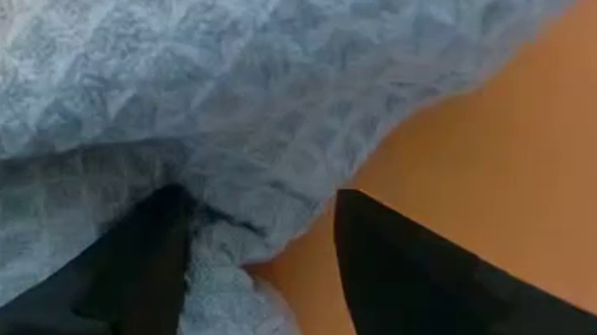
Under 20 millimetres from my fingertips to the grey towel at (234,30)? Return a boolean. False
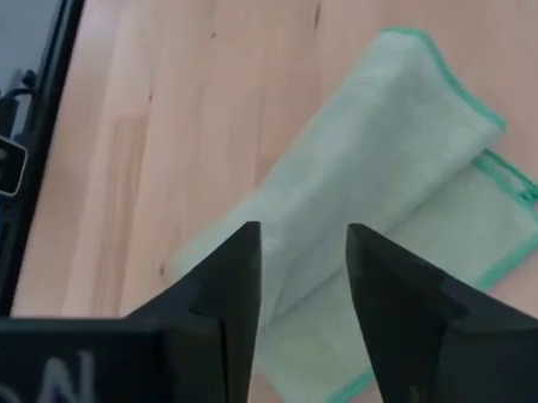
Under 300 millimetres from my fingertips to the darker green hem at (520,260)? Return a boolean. True
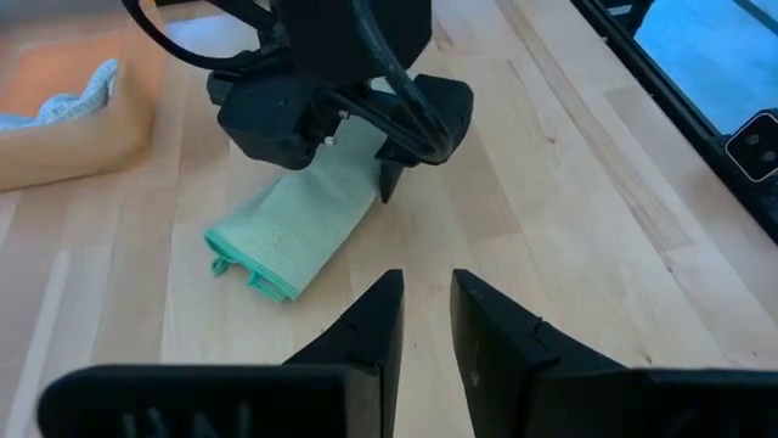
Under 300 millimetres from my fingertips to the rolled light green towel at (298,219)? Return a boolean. True
